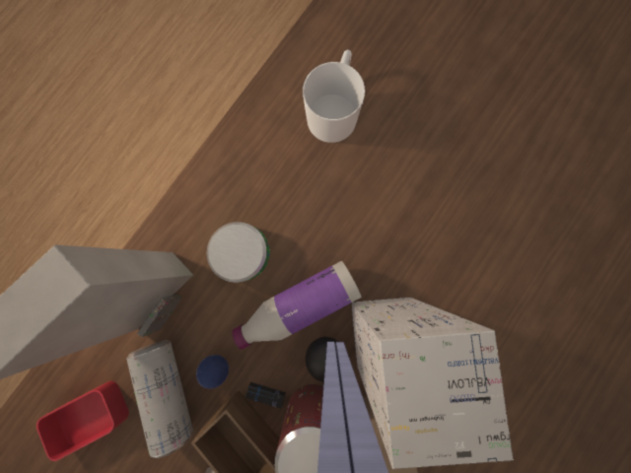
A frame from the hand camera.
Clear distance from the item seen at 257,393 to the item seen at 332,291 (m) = 0.057 m
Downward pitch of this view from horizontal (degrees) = 84°
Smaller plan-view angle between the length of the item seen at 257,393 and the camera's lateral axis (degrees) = 15°
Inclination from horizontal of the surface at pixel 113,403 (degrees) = 90°
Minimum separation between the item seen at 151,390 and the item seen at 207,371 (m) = 0.027 m
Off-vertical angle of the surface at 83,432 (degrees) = 90°
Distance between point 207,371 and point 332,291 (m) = 0.197 m
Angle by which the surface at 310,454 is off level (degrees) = 0°
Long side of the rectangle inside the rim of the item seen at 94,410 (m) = 0.095 m
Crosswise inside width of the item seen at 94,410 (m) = 0.057 m
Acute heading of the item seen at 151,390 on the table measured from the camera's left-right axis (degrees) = 72°
